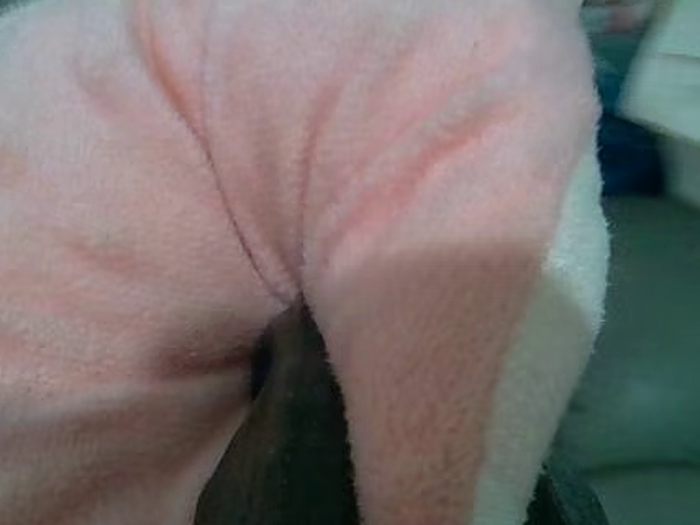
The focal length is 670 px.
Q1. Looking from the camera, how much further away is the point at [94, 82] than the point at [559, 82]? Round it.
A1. 3cm

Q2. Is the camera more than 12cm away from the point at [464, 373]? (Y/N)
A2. N

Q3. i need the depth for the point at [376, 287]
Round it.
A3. 7cm

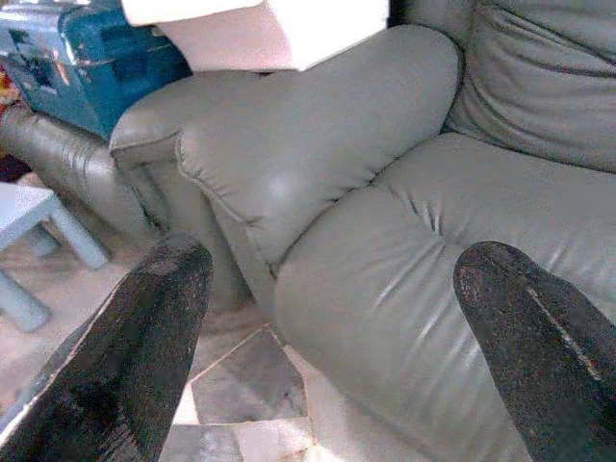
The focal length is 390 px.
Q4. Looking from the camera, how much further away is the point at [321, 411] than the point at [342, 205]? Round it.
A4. 26cm

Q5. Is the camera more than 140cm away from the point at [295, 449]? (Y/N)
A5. N

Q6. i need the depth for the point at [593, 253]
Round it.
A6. 49cm

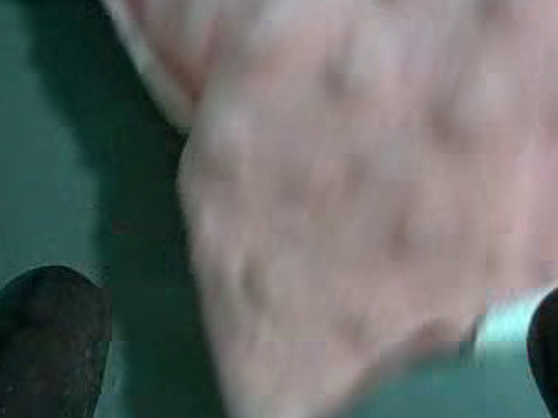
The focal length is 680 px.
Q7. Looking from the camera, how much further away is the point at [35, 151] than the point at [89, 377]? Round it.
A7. 10cm

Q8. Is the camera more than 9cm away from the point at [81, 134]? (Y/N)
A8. Y

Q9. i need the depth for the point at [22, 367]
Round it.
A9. 8cm

